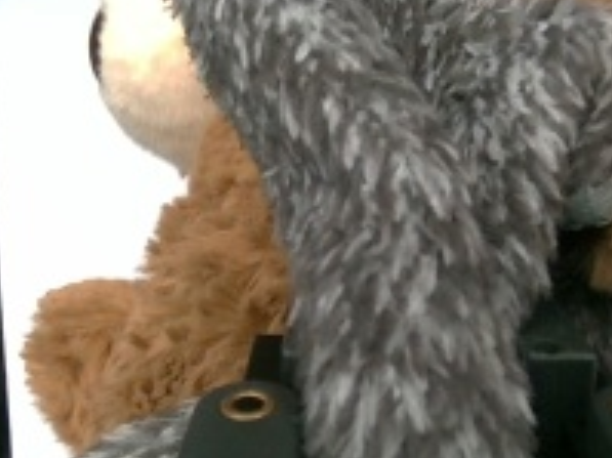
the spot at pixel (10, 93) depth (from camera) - 10.7 in
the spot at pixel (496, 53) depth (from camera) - 3.7 in
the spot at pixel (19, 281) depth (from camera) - 9.1 in
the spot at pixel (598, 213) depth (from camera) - 3.6 in
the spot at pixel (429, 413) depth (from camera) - 2.5 in
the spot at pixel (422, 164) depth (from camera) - 3.0 in
